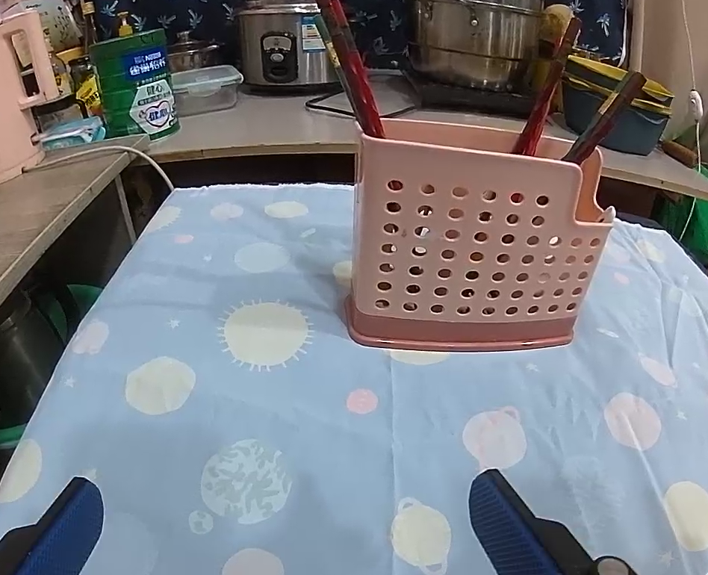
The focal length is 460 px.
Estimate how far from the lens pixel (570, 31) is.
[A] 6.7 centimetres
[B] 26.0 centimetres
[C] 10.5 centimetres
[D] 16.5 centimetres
B

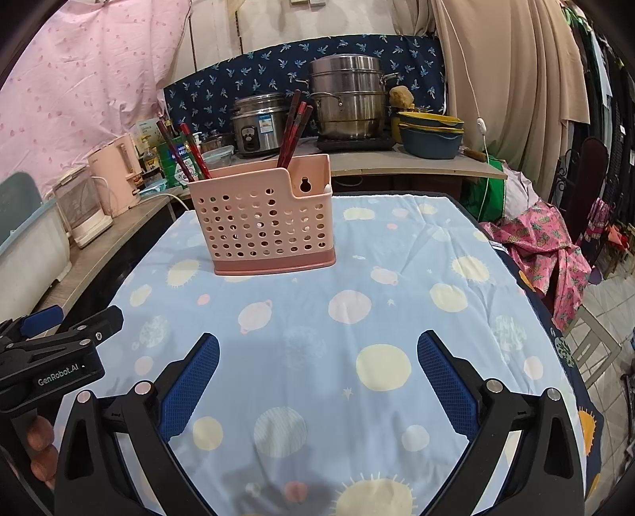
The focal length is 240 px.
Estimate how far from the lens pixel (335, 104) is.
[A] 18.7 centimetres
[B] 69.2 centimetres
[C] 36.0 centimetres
B

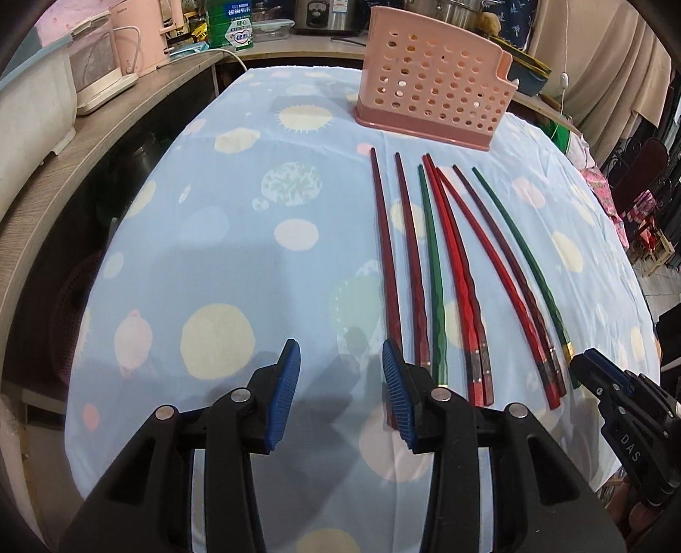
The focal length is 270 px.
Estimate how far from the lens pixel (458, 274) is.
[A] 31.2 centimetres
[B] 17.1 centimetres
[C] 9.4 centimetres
B

